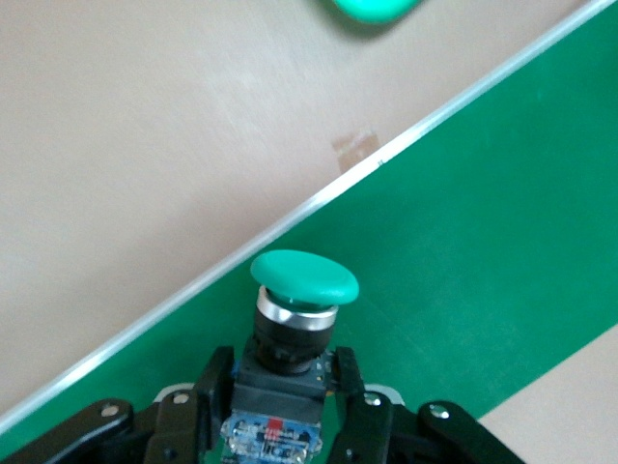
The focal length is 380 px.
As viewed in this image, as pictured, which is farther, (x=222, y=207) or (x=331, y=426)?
(x=222, y=207)

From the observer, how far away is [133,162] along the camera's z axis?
22.6 cm

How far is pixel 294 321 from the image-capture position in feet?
0.409

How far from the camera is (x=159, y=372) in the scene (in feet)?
0.585

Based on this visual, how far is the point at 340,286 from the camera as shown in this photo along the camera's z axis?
126 mm

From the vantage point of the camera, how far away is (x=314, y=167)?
23.9 cm

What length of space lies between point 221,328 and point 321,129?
0.438 ft

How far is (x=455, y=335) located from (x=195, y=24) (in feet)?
0.740

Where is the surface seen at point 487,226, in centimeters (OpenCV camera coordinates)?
(8.7, -0.3, 18.4)

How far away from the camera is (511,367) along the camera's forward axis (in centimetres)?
19.8

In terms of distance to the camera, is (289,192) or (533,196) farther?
(289,192)

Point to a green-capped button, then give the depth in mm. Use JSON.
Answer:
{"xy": [304, 277], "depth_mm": 126}

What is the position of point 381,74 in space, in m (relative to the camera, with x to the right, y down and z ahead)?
(0.044, -0.099, 0.232)

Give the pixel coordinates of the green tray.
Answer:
(372, 8)

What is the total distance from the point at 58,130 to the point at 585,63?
28.3cm

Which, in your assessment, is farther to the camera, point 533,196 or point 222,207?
point 222,207

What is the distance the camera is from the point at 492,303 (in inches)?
7.52

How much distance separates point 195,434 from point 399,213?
12.5cm

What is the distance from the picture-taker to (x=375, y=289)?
0.601 ft
